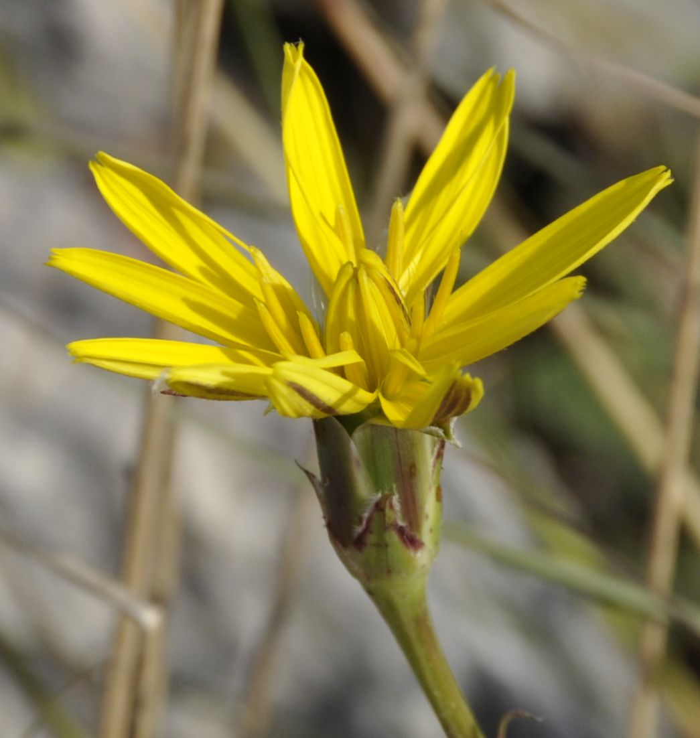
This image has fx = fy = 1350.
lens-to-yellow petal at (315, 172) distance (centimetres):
7
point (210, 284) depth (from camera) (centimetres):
7
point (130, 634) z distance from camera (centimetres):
9
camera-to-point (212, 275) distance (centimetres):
7
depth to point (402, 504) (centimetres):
6
